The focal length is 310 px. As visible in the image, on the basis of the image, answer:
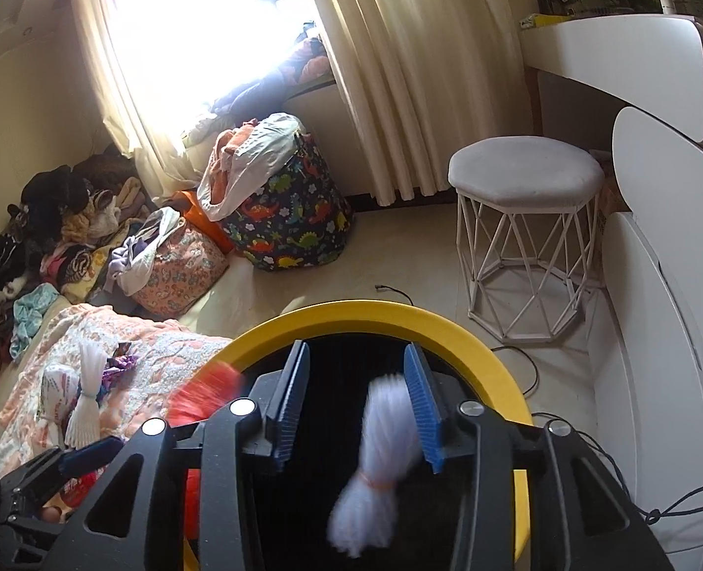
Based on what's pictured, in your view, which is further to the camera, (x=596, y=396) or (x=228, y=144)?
(x=228, y=144)

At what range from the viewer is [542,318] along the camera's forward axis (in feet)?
2.33

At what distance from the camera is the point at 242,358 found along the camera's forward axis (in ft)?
0.82

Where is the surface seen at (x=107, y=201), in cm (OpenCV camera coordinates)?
(-140.5, -46.4, 126.6)

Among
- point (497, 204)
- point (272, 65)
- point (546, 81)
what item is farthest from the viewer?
point (272, 65)

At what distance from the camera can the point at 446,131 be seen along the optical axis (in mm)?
985

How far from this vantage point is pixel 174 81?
129.0cm

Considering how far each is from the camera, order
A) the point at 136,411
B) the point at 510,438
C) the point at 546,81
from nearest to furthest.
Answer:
the point at 510,438, the point at 136,411, the point at 546,81

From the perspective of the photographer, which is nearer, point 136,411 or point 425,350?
point 425,350

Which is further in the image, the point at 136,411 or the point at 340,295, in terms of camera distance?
the point at 340,295

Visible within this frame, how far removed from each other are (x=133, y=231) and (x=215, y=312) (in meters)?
0.82

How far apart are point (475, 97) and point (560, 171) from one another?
56.0 cm

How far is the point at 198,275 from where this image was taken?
4.461 feet

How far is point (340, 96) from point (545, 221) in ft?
3.08

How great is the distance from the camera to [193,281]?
134.5 centimetres

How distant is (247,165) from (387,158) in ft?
1.71

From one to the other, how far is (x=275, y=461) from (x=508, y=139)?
2.568 feet

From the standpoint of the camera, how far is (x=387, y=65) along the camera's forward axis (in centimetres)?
82.5

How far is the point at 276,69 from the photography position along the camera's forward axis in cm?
104.0

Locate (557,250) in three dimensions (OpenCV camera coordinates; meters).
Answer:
(0.386, -0.062, 0.473)

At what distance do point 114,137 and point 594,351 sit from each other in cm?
248.7

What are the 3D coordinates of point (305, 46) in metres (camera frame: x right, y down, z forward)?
(-0.201, -1.010, 0.981)

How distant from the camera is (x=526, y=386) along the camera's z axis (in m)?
0.61
